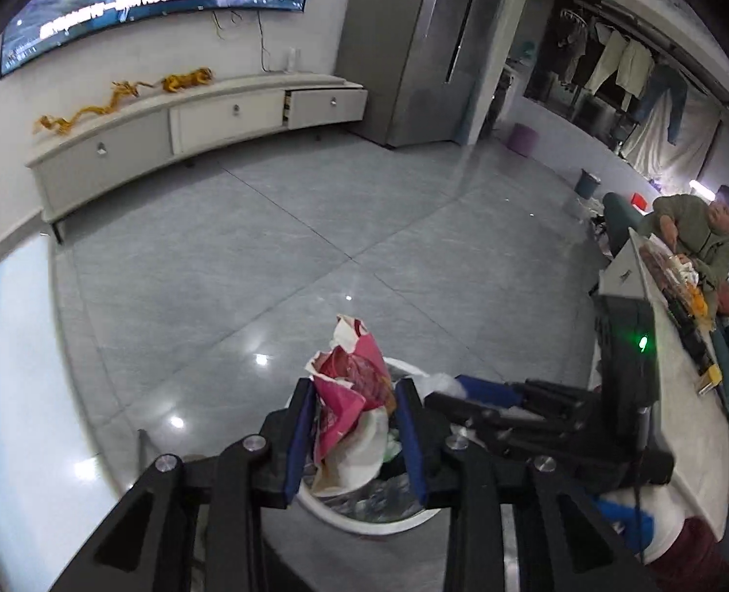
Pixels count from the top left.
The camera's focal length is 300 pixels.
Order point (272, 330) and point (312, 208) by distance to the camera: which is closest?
point (272, 330)
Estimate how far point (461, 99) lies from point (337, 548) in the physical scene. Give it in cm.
~263.1 cm
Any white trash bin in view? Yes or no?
yes
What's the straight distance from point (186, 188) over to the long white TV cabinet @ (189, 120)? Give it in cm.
~30.6 cm
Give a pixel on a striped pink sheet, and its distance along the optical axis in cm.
I can't tell, because I don't see any striped pink sheet.
